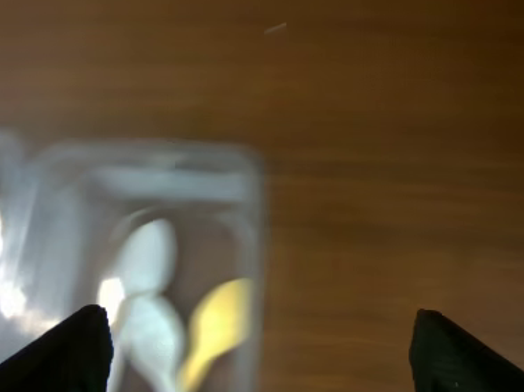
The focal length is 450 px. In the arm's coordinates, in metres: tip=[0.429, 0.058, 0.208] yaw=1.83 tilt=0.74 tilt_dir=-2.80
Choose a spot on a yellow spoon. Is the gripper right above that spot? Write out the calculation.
Yellow spoon: at (218, 323)
Where the gripper would land: (285, 314)
Gap right in the image ~ -0.045 m
Gap up in the image ~ -0.006 m
Image right, in the arm's axes = (cos(yaw), sin(yaw)) = (cos(1.83), sin(1.83)) = (-0.256, 0.967)
Image up, in the arm's axes = (-sin(yaw), cos(yaw)) = (-0.967, -0.256)
Move = gap right * image right + gap up * image up = -0.045 * (-0.256, 0.967) + (-0.006) * (-0.967, -0.256) = (0.017, -0.042) m
Target = tip + move = (0.429, 0.058) + (0.017, -0.042) = (0.446, 0.016) m
Length of the move = sqrt(0.017**2 + (-0.042)**2) = 0.045 m
Lined up (within 0.02 m)? 0.045 >= 0.02, so no
